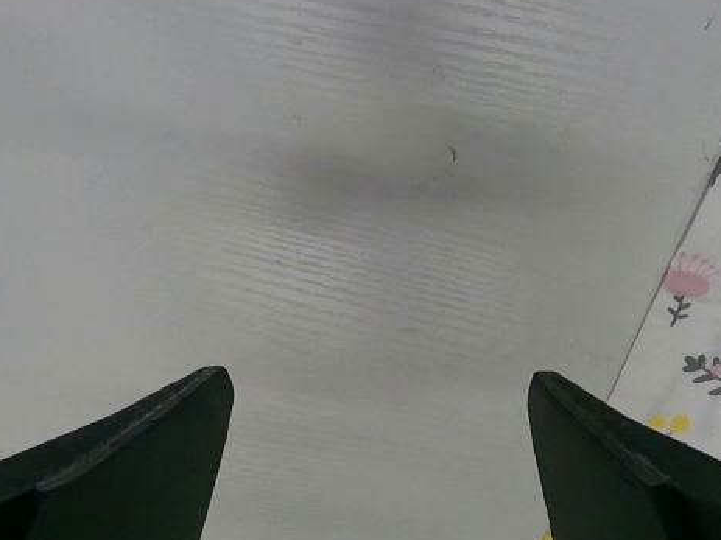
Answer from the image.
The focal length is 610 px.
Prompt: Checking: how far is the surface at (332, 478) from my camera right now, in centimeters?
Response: 25.7 centimeters

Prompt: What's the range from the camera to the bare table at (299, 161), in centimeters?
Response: 21.1 centimeters

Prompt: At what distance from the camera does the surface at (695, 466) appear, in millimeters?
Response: 81 millimeters

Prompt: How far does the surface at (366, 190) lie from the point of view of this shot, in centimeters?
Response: 21.3 centimeters

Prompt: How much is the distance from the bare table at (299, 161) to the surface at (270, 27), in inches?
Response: 1.7 inches

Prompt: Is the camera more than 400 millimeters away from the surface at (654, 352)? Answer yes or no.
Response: No

